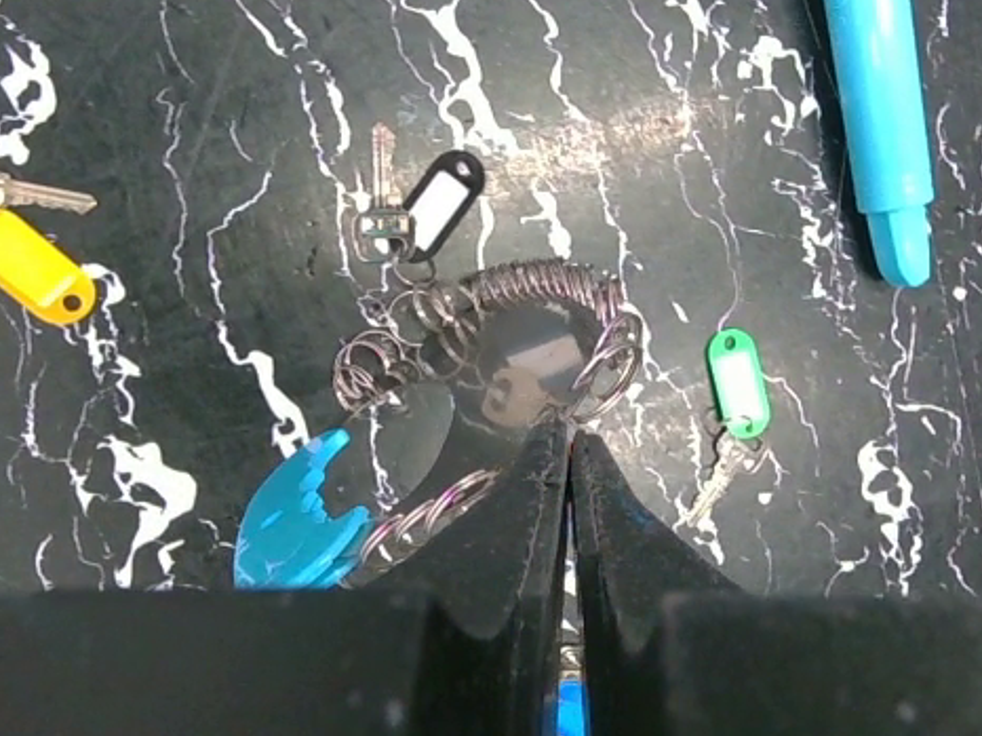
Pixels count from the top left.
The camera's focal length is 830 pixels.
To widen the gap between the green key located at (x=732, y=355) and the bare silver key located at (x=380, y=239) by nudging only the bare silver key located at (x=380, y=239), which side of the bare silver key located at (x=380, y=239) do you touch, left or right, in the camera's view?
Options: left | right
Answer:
right
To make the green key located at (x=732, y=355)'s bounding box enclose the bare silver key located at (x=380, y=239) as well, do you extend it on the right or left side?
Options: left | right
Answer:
left
